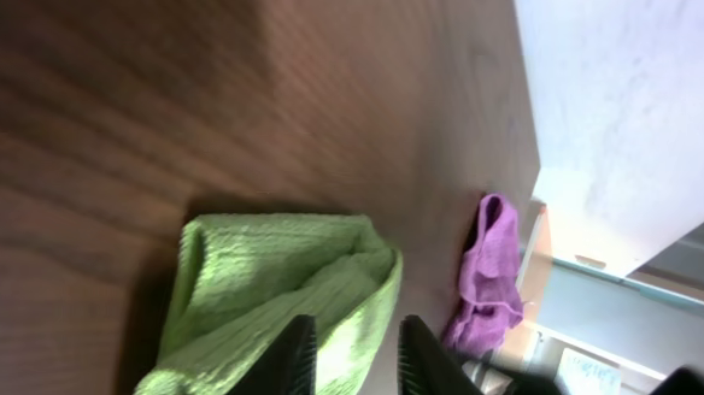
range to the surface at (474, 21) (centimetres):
34.8
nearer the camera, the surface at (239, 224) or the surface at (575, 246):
surface at (239, 224)
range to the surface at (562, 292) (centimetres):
303.9
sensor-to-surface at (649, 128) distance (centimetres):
61.1
